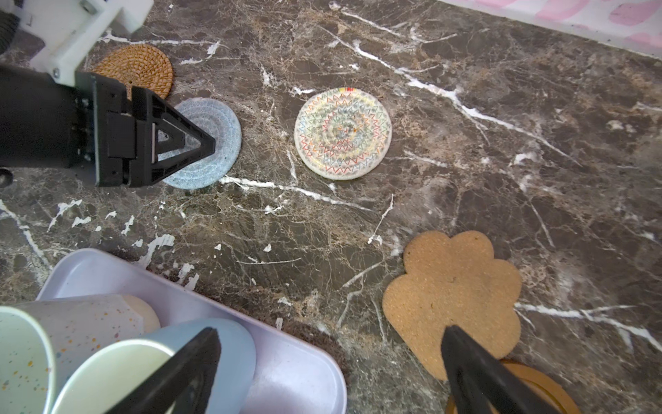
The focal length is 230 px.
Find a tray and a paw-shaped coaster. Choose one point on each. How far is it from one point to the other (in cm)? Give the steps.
Tray: pixel (297, 370), depth ≈ 20.9 cm
Paw-shaped coaster: pixel (450, 290), depth ≈ 21.5 cm
Gap in the image plane ≈ 15.5 cm
Depth gap = 21.5 - 20.9 = 0.6 cm
Total distance = sqrt(gap in the image plane^2 + depth gap^2) = sqrt(15.5^2 + 0.6^2) = 15.5 cm
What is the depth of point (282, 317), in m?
0.223
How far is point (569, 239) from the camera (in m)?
0.224
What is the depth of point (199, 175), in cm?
25.3
